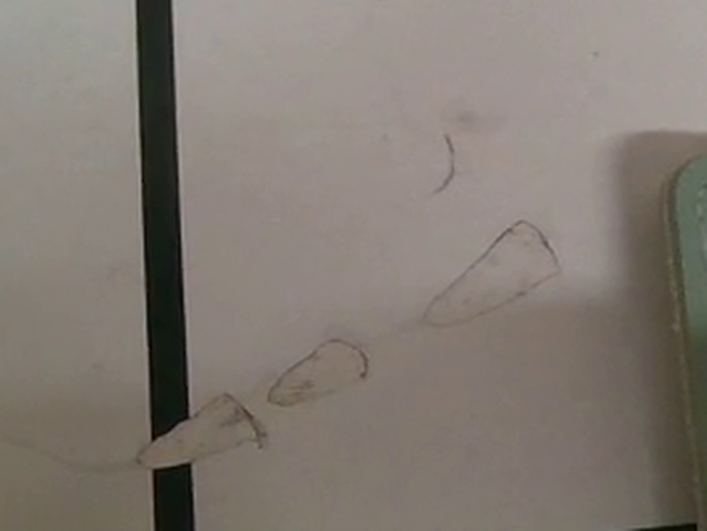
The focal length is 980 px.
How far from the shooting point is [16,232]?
106mm

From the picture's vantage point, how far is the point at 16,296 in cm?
10.5

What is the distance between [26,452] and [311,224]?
36mm

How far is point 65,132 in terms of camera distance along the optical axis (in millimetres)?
108

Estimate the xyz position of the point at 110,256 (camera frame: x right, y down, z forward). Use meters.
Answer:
(-0.025, -0.001, 0.106)

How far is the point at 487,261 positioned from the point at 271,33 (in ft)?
0.113

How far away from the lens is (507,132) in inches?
4.18

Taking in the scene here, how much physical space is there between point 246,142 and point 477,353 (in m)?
0.033

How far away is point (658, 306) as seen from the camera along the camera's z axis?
0.103 metres

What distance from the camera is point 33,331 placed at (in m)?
0.105

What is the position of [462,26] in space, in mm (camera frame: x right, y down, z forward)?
(12, -27, 108)

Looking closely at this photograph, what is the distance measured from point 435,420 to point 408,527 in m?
0.011

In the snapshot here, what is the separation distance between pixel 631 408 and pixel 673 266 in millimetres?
16

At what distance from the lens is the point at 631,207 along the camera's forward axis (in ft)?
0.343

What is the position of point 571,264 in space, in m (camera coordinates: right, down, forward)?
(0.024, 0.000, 0.104)

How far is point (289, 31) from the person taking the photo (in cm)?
10.9

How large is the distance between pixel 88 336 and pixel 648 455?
0.195 feet

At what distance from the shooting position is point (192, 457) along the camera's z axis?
102 millimetres
